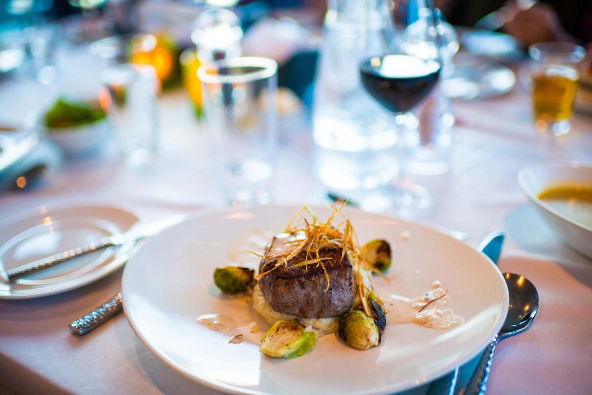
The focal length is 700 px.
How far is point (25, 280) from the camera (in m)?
0.582
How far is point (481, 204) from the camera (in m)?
0.708
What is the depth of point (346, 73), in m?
0.798
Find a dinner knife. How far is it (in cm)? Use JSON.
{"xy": [94, 246], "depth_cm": 61.2}
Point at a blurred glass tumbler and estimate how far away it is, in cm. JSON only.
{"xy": [242, 125], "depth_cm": 83.7}
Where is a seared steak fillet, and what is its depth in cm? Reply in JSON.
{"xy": [310, 287], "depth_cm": 50.4}
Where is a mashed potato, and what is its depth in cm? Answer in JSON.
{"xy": [276, 316], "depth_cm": 51.8}
